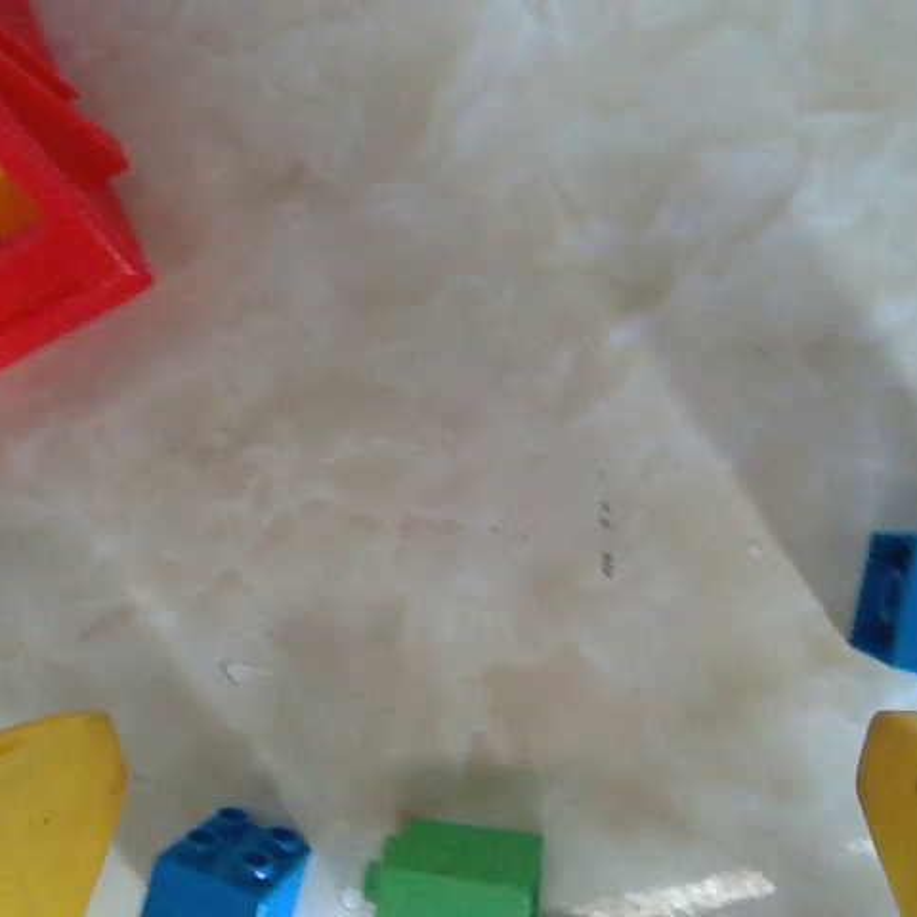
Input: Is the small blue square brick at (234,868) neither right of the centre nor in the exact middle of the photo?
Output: yes
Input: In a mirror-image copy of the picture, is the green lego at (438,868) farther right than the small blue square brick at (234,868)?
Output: no
